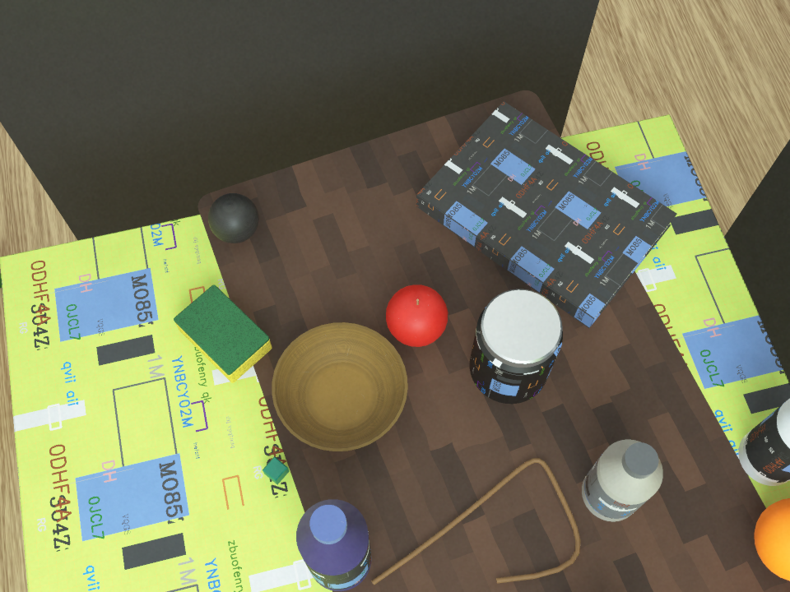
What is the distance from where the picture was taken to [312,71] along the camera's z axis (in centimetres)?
131.5

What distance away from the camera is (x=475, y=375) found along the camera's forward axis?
99.0cm

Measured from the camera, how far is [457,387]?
1013 millimetres

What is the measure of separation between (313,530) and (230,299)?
1.091ft

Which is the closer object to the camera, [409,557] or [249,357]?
[409,557]

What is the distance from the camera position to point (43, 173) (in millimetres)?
1371

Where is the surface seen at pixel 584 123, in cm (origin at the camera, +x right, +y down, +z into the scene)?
(41.4, -37.6, 206.2)

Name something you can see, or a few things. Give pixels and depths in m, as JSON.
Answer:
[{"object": "jar", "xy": [515, 345], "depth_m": 0.903}, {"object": "book", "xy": [546, 212], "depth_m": 1.070}]

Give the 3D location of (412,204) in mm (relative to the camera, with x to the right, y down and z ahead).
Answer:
(21, -107, 1106)

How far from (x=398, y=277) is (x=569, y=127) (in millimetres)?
1115

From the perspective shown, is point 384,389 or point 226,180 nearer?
point 384,389

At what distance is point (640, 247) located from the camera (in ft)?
3.45

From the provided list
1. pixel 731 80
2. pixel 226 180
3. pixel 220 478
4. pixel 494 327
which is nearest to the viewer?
pixel 494 327

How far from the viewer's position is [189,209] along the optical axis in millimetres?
1553

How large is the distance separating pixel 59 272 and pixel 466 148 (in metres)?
0.49

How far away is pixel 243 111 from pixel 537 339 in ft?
2.13

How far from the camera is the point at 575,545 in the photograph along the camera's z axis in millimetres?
940

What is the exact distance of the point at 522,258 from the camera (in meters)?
1.05
